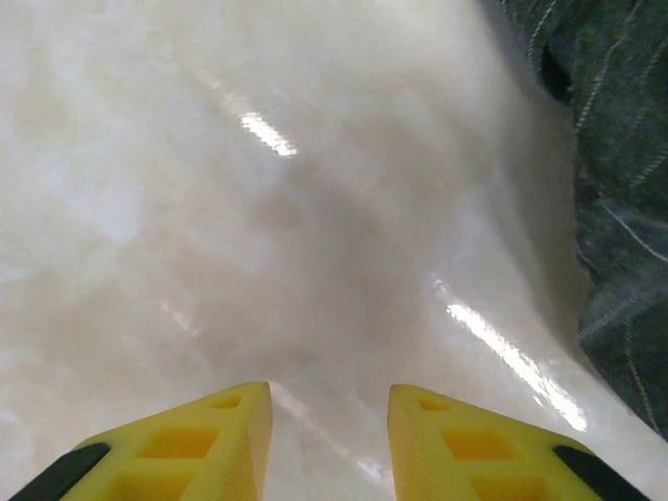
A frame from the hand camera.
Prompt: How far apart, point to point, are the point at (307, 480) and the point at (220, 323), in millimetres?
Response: I get 55 mm.

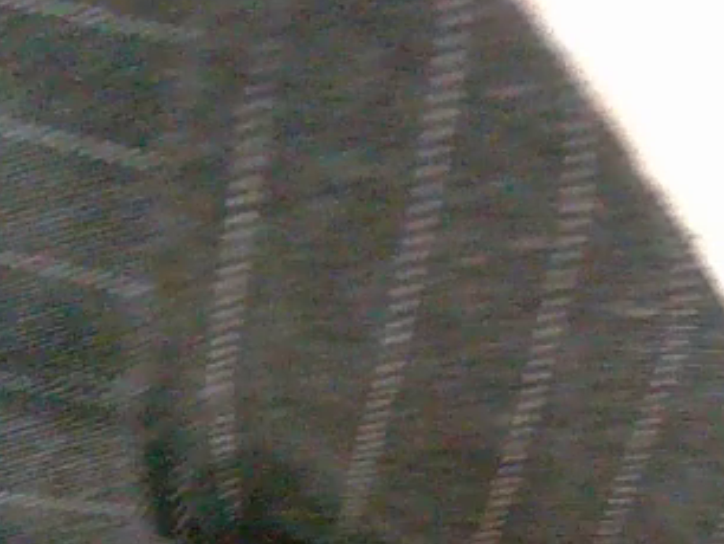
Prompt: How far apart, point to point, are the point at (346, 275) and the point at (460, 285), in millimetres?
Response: I get 11 mm.

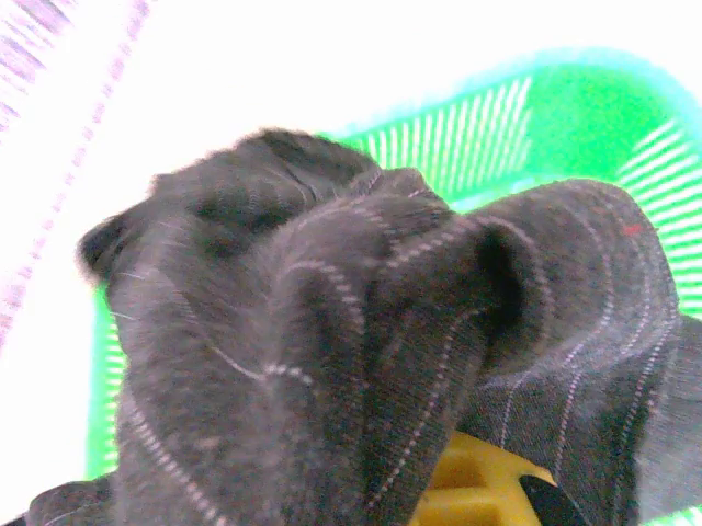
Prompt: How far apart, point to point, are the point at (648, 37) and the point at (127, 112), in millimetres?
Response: I get 490 mm.

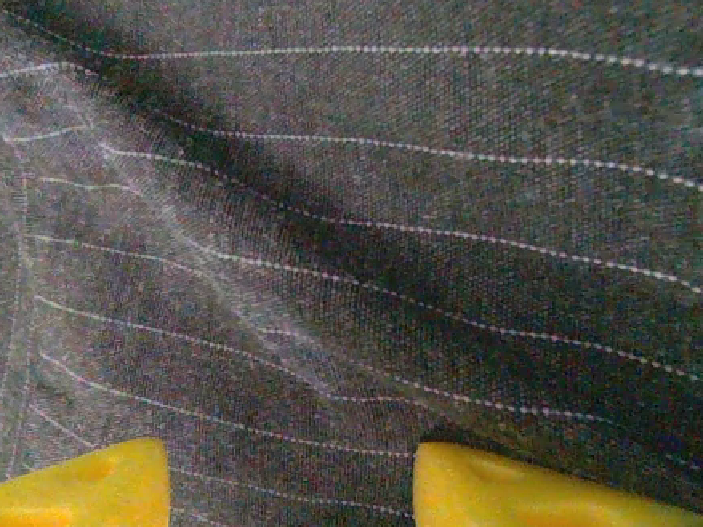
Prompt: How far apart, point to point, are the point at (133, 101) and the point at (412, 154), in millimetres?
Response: I get 48 mm.

